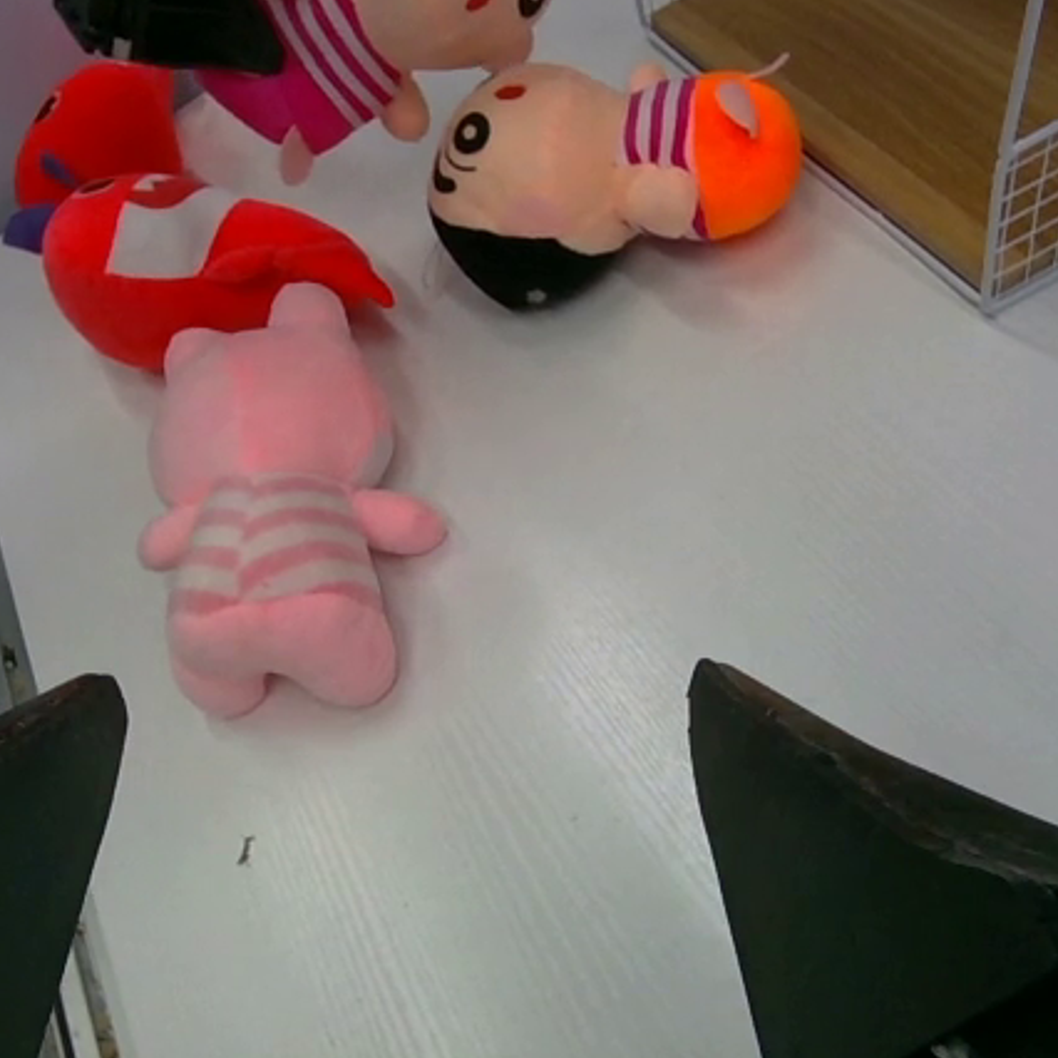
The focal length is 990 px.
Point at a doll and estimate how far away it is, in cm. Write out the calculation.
Position in the image: (557, 165)
Opposite edges: (432, 221), (780, 95)
Span in the image = √((780 − 432)² + (221 − 95)²) = 370 px
True span ≈ 16.1 cm
Depth = focal length × true span ÷ span in the image = 990 × 16.1 ÷ 370 = 43.1 cm
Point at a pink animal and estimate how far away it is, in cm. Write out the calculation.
Position in the image: (274, 425)
Opposite edges: (157, 568), (381, 473)
Span in the image = √((381 − 157)² + (568 − 473)²) = 243 px
True span ≈ 10.8 cm
Depth = focal length × true span ÷ span in the image = 990 × 10.8 ÷ 243 = 44.0 cm
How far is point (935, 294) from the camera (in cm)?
41.6
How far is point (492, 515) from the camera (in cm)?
44.0
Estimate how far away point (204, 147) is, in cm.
69.8
